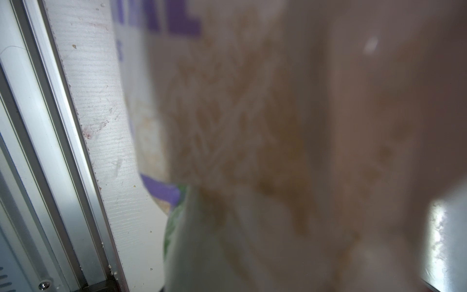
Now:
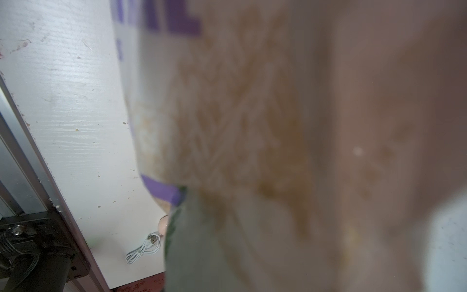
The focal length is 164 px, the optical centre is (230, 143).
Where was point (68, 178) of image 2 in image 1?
[126, 237]
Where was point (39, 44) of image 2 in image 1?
[113, 122]
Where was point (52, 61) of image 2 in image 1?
[120, 132]
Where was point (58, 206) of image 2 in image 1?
[115, 273]
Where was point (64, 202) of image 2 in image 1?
[120, 266]
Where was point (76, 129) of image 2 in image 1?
[134, 185]
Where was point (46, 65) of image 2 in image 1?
[116, 136]
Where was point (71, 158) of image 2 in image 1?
[129, 215]
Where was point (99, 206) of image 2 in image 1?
[151, 269]
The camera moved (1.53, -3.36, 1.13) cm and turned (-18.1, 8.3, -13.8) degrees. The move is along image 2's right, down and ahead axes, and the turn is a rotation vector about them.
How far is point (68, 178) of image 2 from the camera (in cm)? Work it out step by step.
In image 1: (126, 237)
Lens distortion: small, but non-square pixels can throw off triangulation
Estimated depth ≈ 21.1 cm
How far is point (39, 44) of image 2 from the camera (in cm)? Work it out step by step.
In image 1: (113, 122)
Lens distortion: small, but non-square pixels can throw off triangulation
Estimated depth ≈ 13.4 cm
